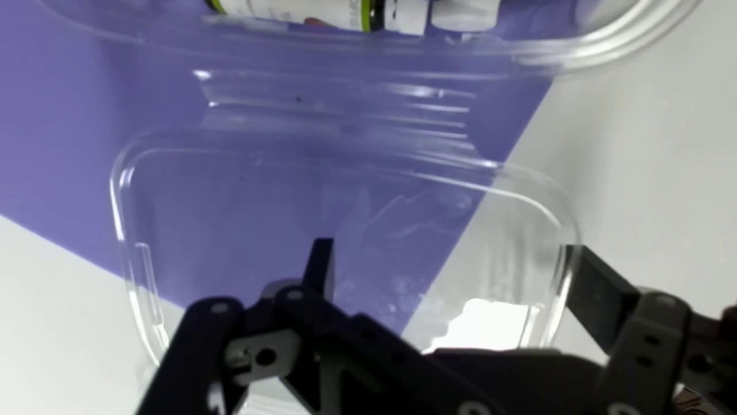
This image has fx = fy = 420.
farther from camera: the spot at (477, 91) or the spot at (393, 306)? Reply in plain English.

The spot at (393, 306), I'd say.

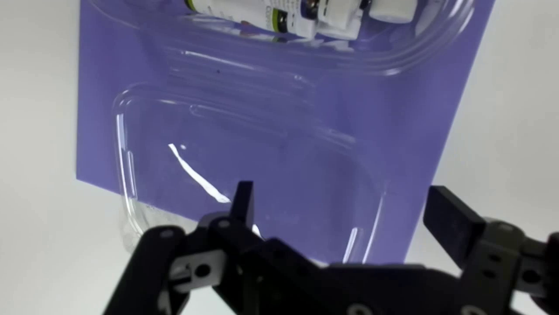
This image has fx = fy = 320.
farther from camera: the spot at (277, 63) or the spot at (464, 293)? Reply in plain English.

The spot at (277, 63), I'd say.

